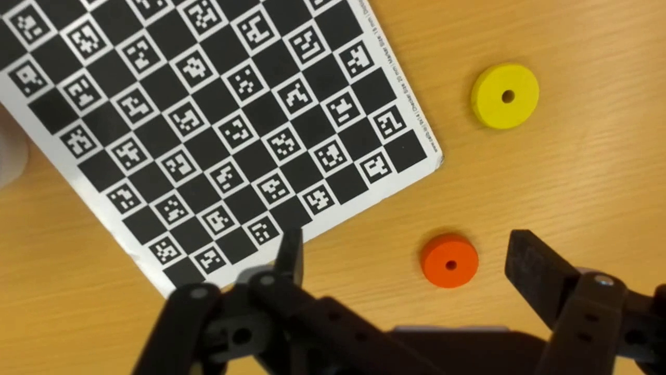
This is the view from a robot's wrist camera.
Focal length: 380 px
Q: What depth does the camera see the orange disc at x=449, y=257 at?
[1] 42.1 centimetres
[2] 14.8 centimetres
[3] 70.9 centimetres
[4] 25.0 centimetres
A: 4
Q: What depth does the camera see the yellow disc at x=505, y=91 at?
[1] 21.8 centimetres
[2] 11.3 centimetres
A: 1
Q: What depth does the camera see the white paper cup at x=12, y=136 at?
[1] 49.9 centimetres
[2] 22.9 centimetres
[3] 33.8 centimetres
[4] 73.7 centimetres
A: 2
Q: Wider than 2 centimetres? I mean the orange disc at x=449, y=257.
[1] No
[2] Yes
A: 2
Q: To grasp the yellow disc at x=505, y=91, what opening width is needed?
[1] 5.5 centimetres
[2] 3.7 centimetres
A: 2
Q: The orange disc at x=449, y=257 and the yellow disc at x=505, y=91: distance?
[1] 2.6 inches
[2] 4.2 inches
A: 2
